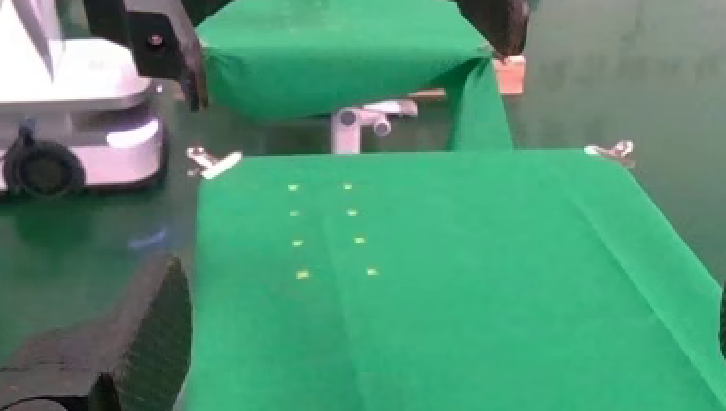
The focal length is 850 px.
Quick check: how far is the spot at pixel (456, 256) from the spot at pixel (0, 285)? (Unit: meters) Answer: That's roughly 1.13 m.
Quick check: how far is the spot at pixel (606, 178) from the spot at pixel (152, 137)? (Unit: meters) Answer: That's roughly 1.21 m.
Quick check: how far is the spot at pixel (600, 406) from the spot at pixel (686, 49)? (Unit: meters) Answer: That's roughly 2.41 m.
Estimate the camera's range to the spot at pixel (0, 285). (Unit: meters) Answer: It's about 1.70 m away.
